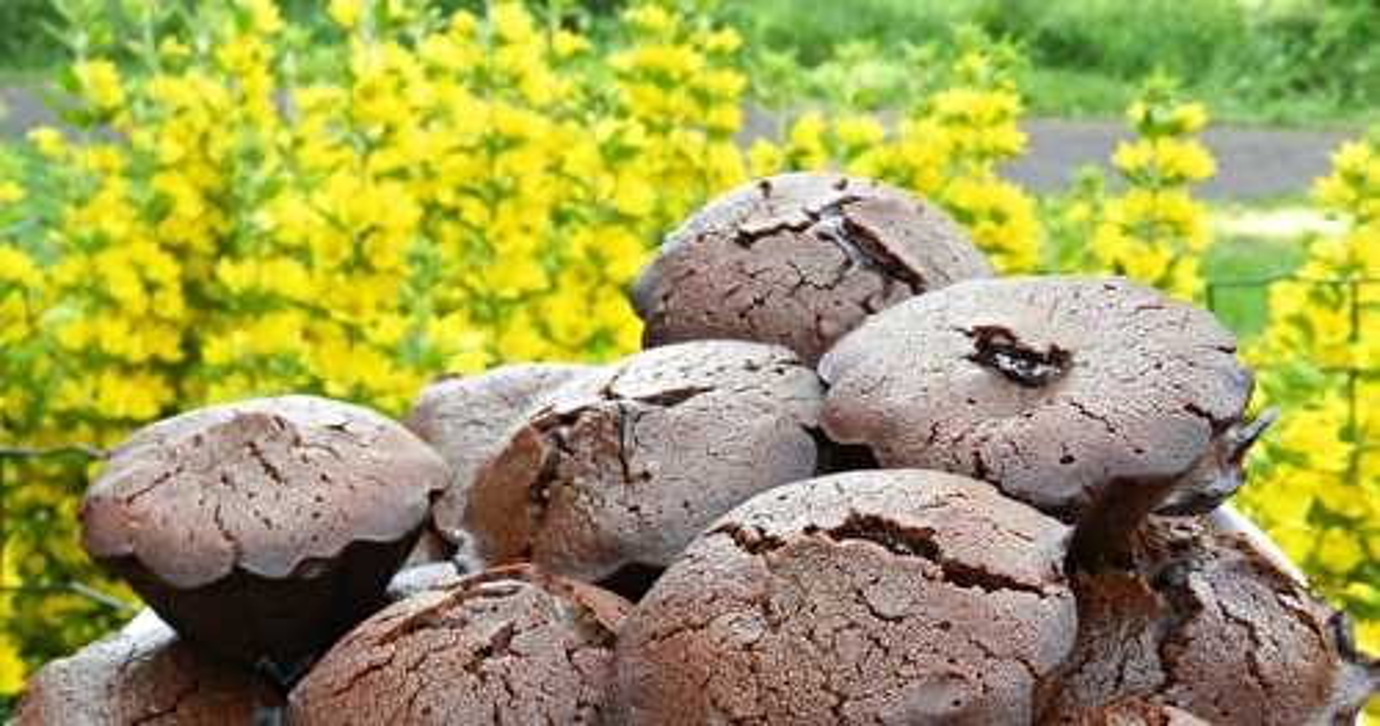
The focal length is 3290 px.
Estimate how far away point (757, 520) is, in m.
0.53
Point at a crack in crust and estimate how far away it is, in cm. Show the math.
Position in the image: (1017, 357)
Edge pixels: (964, 332), (1063, 374)
Apparent span = sqrt((1063 - 964)^2 + (374 - 332)^2) = 108 px
True span ≈ 1.8 cm
Distance = focal length * true span / apparent span = 3290 * 1.8 / 108 = 54.8 cm
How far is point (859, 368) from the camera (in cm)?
56.2
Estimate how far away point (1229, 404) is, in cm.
55.0
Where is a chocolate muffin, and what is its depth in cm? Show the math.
Position in the image: (1052, 393)
Edge pixels: (821, 371), (1268, 420)
Apparent span = sqrt((1268 - 821)^2 + (420 - 371)^2) = 450 px
True span ≈ 7.6 cm
Distance = focal length * true span / apparent span = 3290 * 7.6 / 450 = 55.6 cm
